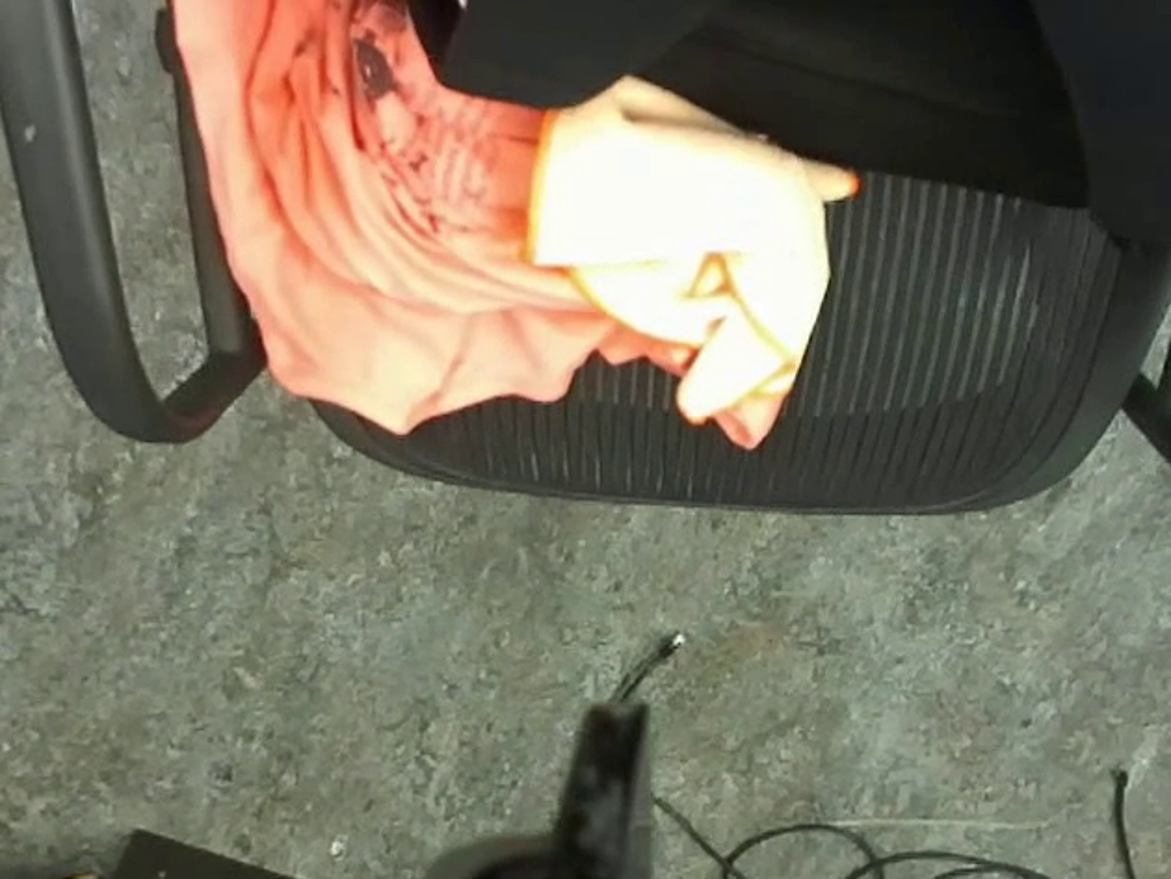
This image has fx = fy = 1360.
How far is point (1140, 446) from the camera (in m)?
1.378
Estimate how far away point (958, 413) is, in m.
0.841
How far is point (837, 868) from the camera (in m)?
1.678
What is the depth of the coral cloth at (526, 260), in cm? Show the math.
Physical size ≈ 34.1 cm
Endpoints: (188, 80), (779, 396)
Apparent size = √((779 − 188)² + (396 − 80)²) = 670 px
Depth = focal length × physical size / apparent size = 1360 × 34.1 / 670 = 69.2 cm
